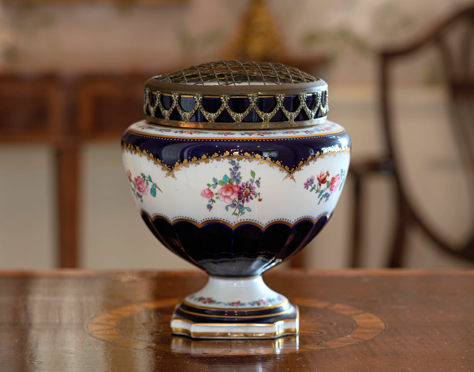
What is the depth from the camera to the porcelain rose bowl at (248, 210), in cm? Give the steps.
Edge pixels: (235, 60), (235, 338)
True size across the line of sight ≈ 21.1 cm
Size in pixels = 338 - 60 = 278 px
Focal length ≈ 1370 px
Depth = focal length × true size / size in pixels = 1370 × 21.1 / 278 = 104.0 cm
